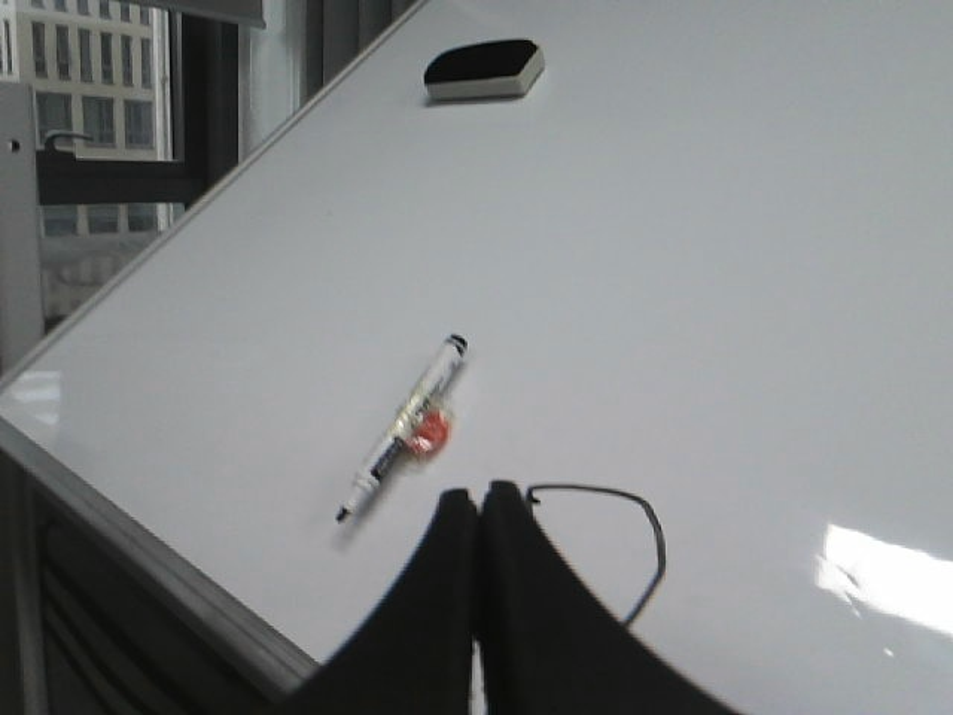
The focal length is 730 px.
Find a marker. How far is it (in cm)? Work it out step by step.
Location: (448, 358)
Endpoints: (341, 520), (463, 338)
Size in the image = sqrt((463 - 341)^2 + (520 - 338)^2) = 219 px
Real size ≈ 13.5 cm
Distance from the camera = focal length * real size / size in the image = 730 * 13.5 / 219 = 45.0 cm
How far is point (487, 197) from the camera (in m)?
0.588
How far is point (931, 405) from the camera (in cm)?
34.9
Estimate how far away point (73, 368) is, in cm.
64.5
